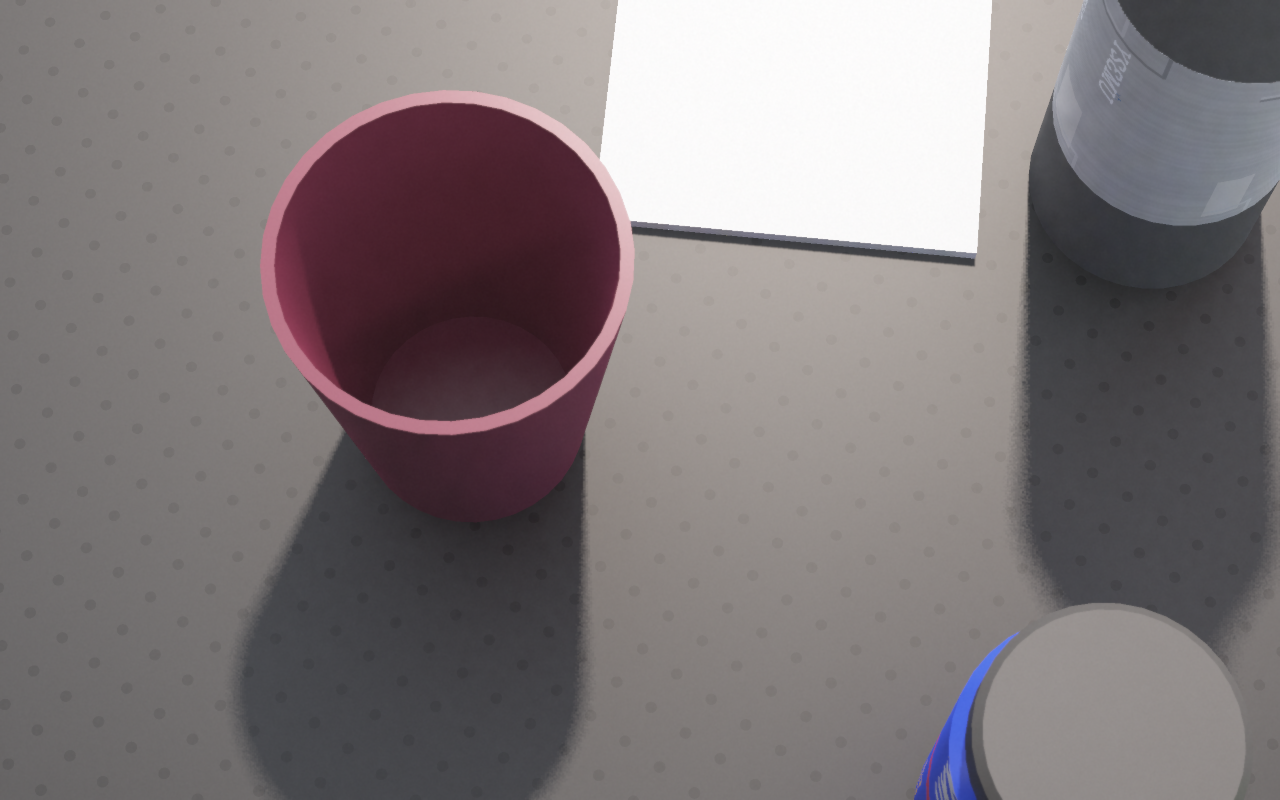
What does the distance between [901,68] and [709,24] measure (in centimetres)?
5.2

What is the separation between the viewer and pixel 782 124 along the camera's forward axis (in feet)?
2.212

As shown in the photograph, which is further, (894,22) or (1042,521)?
(894,22)

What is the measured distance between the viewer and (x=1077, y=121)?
614 millimetres

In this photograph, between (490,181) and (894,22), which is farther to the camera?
(894,22)

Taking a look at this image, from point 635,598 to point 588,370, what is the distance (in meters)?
0.103

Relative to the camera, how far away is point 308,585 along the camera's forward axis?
24.98 inches

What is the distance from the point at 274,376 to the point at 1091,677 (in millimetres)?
232

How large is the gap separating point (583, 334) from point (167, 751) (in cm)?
14.1

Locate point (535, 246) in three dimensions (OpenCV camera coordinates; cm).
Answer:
(-2.5, -3.6, 61.4)

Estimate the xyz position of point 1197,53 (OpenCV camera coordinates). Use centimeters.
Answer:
(11.8, -7.3, 54.9)

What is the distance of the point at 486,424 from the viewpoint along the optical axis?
0.543 metres

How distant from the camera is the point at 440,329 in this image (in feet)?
2.144

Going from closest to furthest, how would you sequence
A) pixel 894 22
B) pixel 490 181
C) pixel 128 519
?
pixel 490 181 < pixel 128 519 < pixel 894 22

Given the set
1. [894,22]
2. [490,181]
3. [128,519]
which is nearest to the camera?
[490,181]

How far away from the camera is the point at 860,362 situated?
65.5cm

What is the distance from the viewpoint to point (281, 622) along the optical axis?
631 mm

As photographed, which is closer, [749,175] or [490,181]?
[490,181]

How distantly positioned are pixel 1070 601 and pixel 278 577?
19.4 cm

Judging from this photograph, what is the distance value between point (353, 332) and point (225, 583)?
7.1 cm

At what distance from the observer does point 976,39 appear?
683 millimetres

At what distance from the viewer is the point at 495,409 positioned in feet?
2.120

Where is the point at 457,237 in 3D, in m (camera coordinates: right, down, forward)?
(-0.044, -0.039, 0.620)
